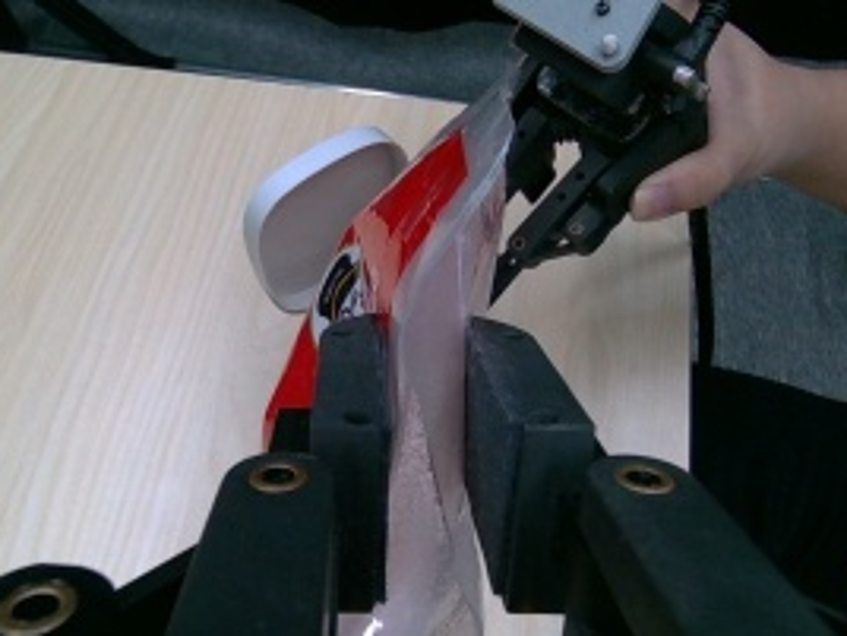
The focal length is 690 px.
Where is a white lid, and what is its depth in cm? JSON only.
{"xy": [304, 207], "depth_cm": 26.1}
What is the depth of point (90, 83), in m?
0.530
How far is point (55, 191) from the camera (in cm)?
48.5
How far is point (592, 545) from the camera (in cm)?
7.5
